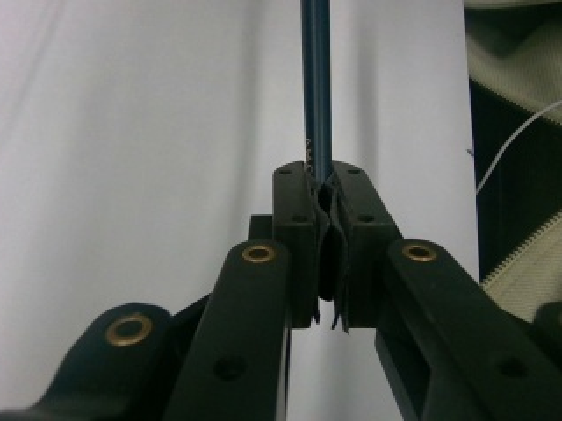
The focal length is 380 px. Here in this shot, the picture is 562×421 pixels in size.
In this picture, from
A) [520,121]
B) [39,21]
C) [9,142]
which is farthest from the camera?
[520,121]

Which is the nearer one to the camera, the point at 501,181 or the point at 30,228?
the point at 30,228

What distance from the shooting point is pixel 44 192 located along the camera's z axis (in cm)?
14.9

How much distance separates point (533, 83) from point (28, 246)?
0.278 meters

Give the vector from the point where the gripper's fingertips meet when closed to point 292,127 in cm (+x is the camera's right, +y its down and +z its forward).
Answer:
(-0.2, -3.2, 5.9)

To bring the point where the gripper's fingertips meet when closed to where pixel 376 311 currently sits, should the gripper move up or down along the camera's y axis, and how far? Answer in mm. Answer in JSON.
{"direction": "down", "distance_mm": 27}

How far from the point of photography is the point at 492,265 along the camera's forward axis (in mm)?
189

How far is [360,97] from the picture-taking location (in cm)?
17.4

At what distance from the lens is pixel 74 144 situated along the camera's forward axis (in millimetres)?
156

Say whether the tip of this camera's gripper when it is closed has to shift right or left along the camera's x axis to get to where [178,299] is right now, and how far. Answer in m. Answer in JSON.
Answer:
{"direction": "left", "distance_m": 0.044}

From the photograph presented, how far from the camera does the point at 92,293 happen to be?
13.7 centimetres

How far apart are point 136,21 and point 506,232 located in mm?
213

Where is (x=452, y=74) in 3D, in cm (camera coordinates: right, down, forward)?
(8.3, -6.6, 18.2)

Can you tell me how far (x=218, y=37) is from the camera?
0.180 m

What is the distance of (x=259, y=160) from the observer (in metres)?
0.160

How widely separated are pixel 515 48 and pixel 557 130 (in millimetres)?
97

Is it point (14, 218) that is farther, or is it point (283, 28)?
point (283, 28)

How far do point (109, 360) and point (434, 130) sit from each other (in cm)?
16.1

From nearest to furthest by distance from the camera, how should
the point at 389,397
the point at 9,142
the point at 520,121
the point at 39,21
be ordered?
the point at 389,397
the point at 9,142
the point at 39,21
the point at 520,121

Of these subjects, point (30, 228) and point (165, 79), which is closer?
point (30, 228)

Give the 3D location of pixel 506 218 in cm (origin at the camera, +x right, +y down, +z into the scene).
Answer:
(12.1, 0.4, 20.1)

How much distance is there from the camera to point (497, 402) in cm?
4.2

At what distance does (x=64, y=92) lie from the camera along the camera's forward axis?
16.4 centimetres

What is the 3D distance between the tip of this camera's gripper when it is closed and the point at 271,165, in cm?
5.5

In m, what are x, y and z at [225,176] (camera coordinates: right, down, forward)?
(-0.022, -0.014, 0.156)

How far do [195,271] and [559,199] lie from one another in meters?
0.182

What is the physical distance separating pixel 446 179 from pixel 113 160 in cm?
13.9
